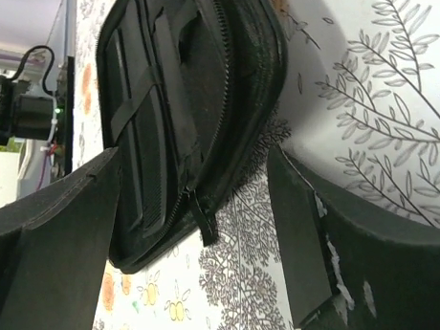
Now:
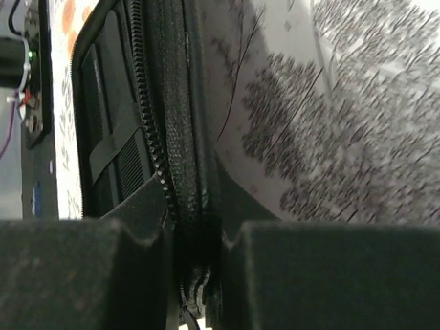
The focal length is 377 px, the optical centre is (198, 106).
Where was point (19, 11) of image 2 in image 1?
[51, 74]
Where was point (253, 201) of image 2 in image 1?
on the gripper
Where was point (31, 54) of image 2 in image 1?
[58, 110]
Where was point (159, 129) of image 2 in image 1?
moved
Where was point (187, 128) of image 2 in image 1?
moved
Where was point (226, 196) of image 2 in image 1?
on the gripper
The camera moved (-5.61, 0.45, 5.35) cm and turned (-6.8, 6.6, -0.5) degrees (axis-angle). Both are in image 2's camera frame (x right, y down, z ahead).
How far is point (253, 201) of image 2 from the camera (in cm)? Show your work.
Match in image 1: it moves with the camera, so can't triangulate
Depth: about 9.1 cm
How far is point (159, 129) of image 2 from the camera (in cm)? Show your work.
Match in image 1: it moved, so can't triangulate
Depth: about 9.7 cm
